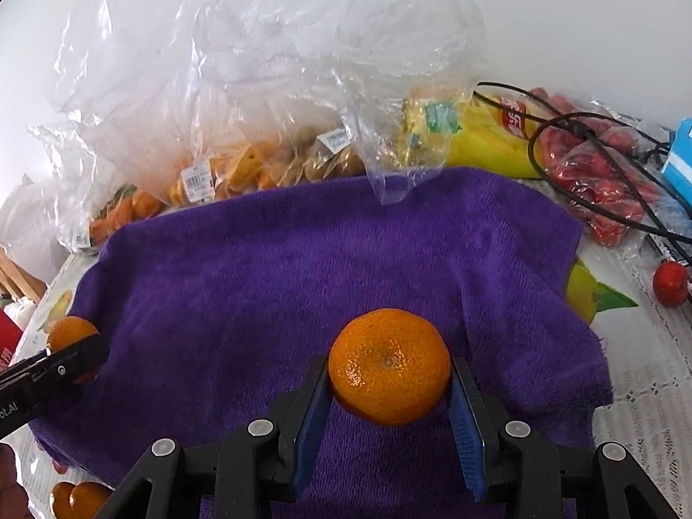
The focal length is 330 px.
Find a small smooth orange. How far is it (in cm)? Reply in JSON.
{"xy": [390, 365], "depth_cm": 9.9}
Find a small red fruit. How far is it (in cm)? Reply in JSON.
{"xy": [671, 278], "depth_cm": 13.9}
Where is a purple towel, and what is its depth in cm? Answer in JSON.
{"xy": [214, 304], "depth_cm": 19.8}
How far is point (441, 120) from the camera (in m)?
0.22
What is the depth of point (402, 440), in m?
0.12
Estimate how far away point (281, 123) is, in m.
0.25
